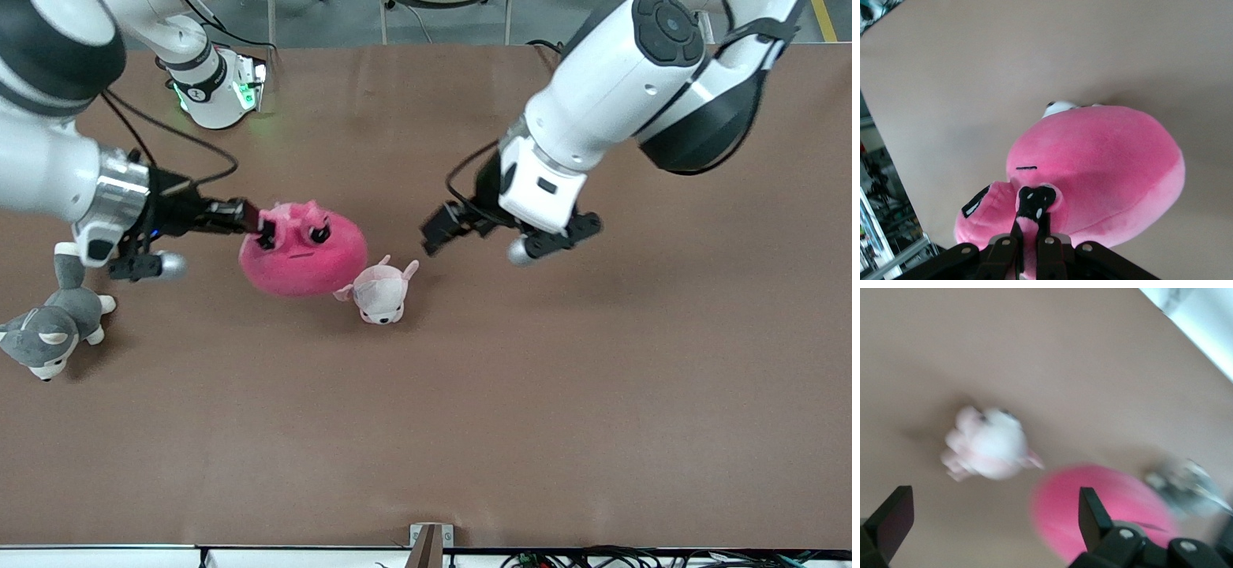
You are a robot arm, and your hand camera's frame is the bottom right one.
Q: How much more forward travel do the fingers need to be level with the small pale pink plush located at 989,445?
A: About 26.9 centimeters, forward only.
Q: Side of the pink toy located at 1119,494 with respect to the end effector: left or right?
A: Right.
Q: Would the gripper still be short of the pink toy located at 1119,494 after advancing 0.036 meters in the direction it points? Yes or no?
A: Yes
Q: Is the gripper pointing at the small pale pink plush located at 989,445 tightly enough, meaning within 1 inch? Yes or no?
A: No
